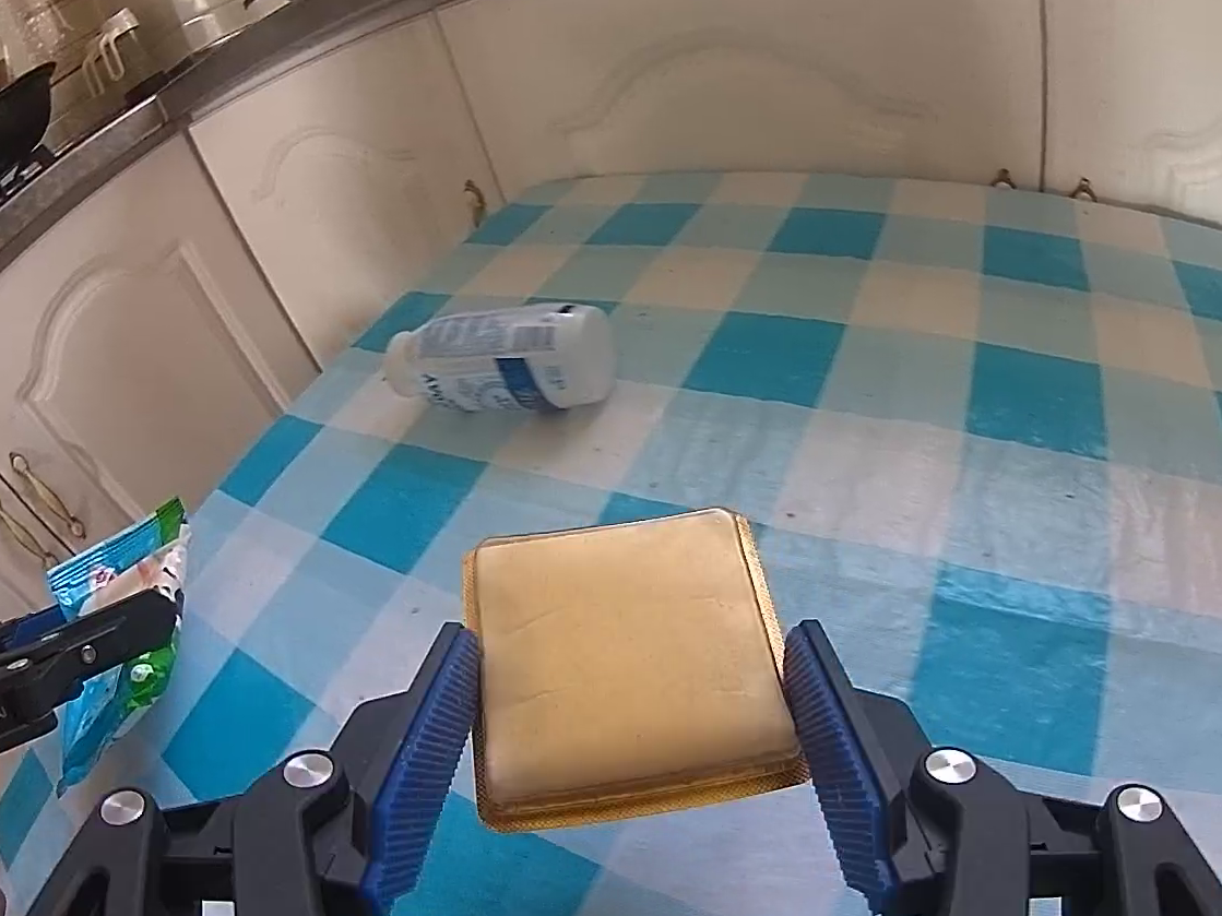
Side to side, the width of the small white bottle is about 38 millimeters.
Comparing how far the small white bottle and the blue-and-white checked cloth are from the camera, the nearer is the blue-and-white checked cloth.
